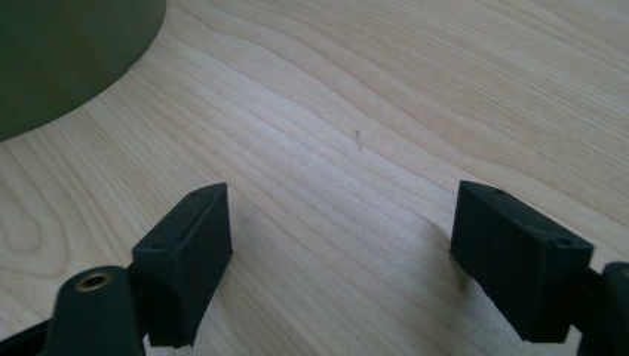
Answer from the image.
Looking through the camera, pixel (208, 49) is about 0.153 meters away.
The depth of pixel (341, 86) is 0.139 meters.
The distance between the lens and pixel (113, 242) is 0.105 meters.
